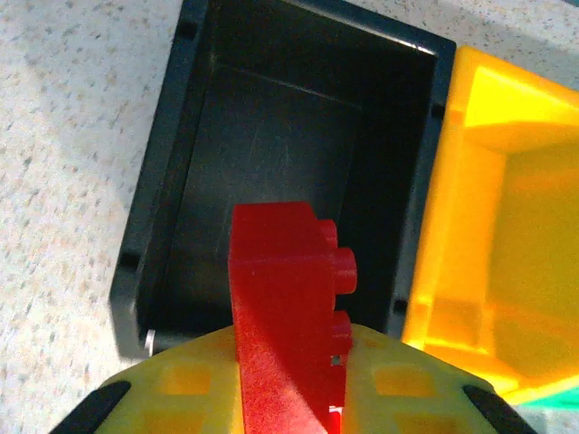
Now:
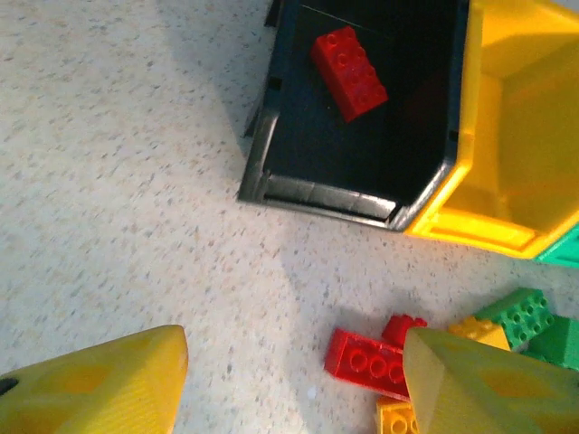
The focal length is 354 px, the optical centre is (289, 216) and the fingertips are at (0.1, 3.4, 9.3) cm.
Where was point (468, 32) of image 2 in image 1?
[440, 145]
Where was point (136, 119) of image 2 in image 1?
[8, 236]
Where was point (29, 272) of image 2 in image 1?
out of view
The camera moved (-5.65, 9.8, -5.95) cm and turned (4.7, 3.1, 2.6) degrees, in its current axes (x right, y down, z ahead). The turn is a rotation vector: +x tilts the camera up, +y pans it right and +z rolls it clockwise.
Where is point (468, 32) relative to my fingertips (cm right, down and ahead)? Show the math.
Match in image 1: (440, 145)
Lens distortion: small
Without the rotation = (440, 145) rotated by (-4.7, -3.1, -2.6) degrees = (413, 170)
Parallax in y = 170 - 32 = 138 px
Pixels from centre = 170 - 216 = -46 px
Depth = (focal length * move down - pixels from centre * move ahead) / parallax = (354 * 9.8 - (-46) * (-5.95)) / 138 = (3469.2 - 273.7) / 138 = 3195.5 / 138 = 23.2 cm
Right of the camera ~ 11.9 cm
Down from the camera ~ -12.3 cm
From the fingertips = (right, down, depth) - fingertips = (11.9, -12.3, 23.2) - (0.1, 3.4, 9.3) = (11.8, -15.7, 13.9) cm
If I closed now, would that point be between the fingertips? no
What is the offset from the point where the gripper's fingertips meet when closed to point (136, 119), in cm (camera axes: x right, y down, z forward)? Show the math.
Match in image 1: (8, 236)
Lens distortion: small
Without the rotation = (8, 236) rotated by (-4.7, -3.1, -2.6) degrees = (-26, 281)
Parallax in x = -26 - 136 = -162 px
Pixels from centre = -26 - 289 = -315 px
Depth = (focal length * move right - pixels from centre * move ahead) / parallax = (354 * (-5.65) - (-315) * (-5.95)) / (-162) = (-2000.1 - 1874.25) / (-162) = -3874.35 / (-162) = 23.9 cm
Right of the camera ~ -10.5 cm
Down from the camera ~ -6.6 cm
From the fingertips = (right, down, depth) - fingertips = (-10.5, -6.6, 23.9) - (0.1, 3.4, 9.3) = (-10.6, -10.0, 14.6) cm
If I closed now, would that point be between the fingertips? no
